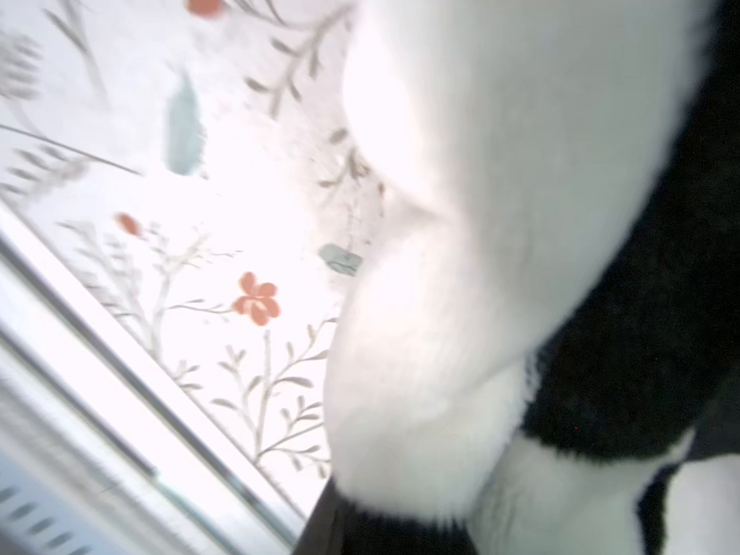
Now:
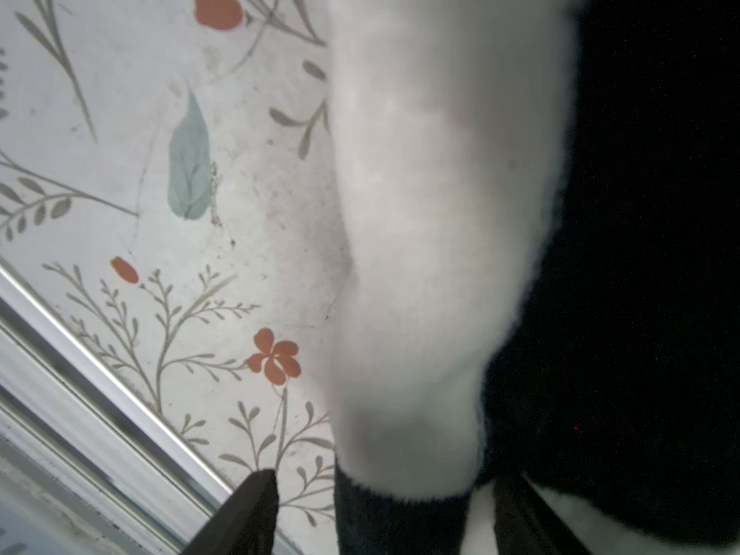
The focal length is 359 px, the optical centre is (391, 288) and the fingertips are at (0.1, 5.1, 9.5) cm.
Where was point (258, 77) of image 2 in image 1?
[236, 53]
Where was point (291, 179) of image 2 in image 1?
[265, 136]
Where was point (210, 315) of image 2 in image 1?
[201, 262]
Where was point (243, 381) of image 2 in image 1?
[230, 324]
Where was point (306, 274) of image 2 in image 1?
[280, 219]
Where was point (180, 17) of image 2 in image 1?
[173, 8]
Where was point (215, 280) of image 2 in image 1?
[205, 229]
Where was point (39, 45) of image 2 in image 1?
[62, 36]
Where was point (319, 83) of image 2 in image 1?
[284, 56]
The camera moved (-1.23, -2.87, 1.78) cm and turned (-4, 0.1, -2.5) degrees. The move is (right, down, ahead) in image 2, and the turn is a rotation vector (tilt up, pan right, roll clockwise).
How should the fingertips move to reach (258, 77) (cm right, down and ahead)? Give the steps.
In image 1: (236, 53)
Lens distortion: small, but non-square pixels can throw off triangulation
Depth ≈ 8.6 cm
Right of the camera ≈ -3.2 cm
Down from the camera ≈ -4.7 cm
From the fingertips = (right, down, depth) − fingertips = (-3.2, -4.7, 8.6) − (0.1, 5.1, 9.5) = (-3.3, -9.8, -0.9) cm
Would the fingertips close on that exact spot? no
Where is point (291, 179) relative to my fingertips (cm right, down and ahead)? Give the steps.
In image 1: (265, 136)
Lens distortion: small
With the camera's turn undone = (265, 136) rotated by (4, -0.1, 2.5) degrees = (268, 100)
Disparity in y = 100 − 179 = -79 px
Pixels from centre = 100 − 288 = -188 px
Depth = (focal length × move down − pixels from centre × move ahead) ÷ disparity = (359 × (-2.87) − (-188) × 1.78) ÷ (-79) = (-1030.33 − (-334.64)) ÷ (-79) = -695.69 ÷ (-79) = 8.8 cm
Right of the camera ≈ -2.4 cm
Down from the camera ≈ -2.5 cm
From the fingertips = (right, down, depth) − fingertips = (-2.4, -2.5, 8.8) − (0.1, 5.1, 9.5) = (-2.5, -7.6, -0.7) cm
Would the fingertips close on that exact spot? no
